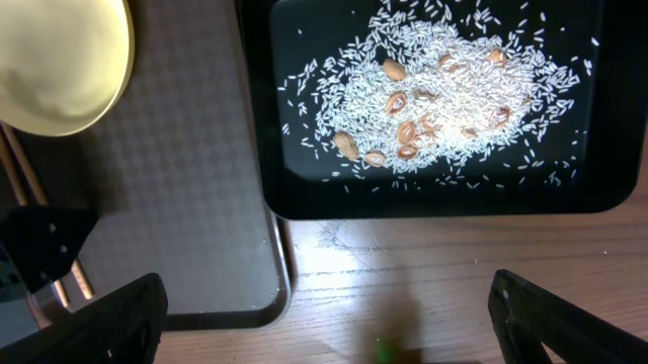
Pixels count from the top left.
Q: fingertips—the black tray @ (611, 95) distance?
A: About 10.9 inches.
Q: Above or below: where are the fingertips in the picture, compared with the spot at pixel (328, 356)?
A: Above.
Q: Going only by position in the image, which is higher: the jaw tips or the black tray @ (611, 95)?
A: The black tray @ (611, 95).
